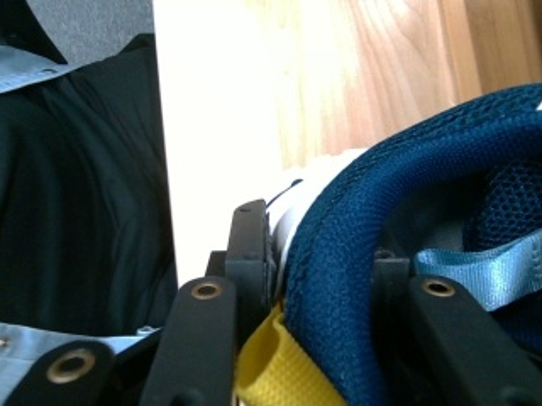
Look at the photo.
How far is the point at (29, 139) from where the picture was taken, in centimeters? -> 33.5 centimeters
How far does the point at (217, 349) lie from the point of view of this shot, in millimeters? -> 56 millimeters
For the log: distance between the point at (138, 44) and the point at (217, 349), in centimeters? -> 50.4 centimeters
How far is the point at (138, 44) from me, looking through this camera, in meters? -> 0.474 meters
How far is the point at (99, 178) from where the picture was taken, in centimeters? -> 38.3 centimeters
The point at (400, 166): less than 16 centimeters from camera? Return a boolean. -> True
